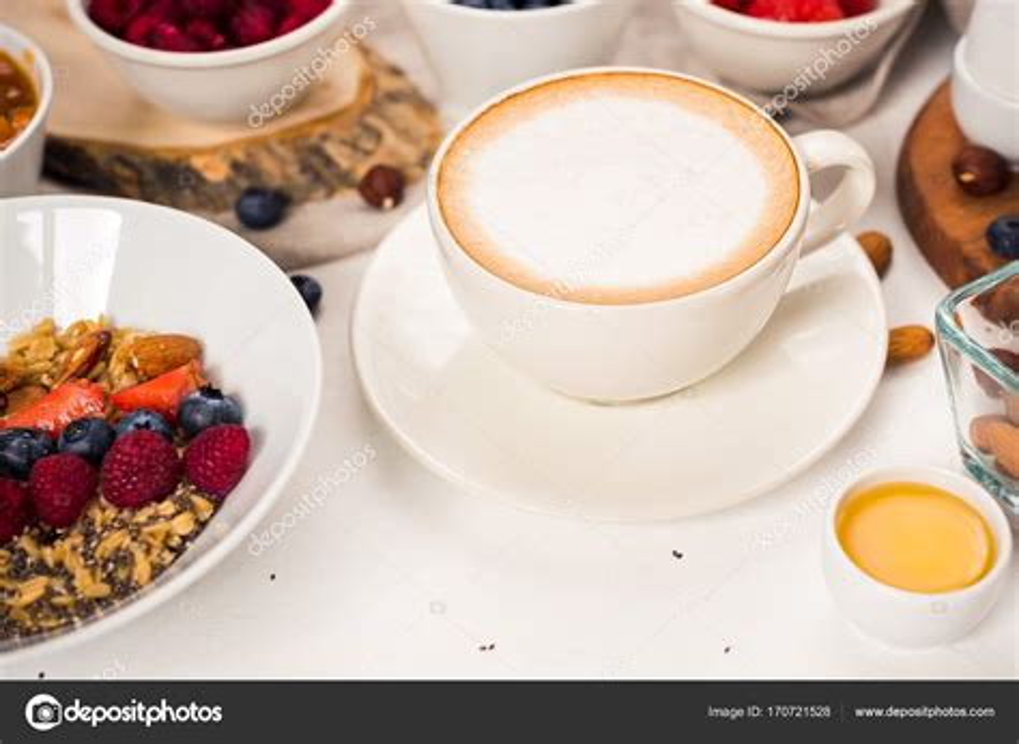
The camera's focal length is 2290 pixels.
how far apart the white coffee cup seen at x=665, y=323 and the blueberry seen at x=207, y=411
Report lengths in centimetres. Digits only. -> 13.2
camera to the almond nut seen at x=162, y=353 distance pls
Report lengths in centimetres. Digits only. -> 67.2
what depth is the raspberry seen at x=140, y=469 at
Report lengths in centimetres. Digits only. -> 62.5
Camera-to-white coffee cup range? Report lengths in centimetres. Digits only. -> 62.4
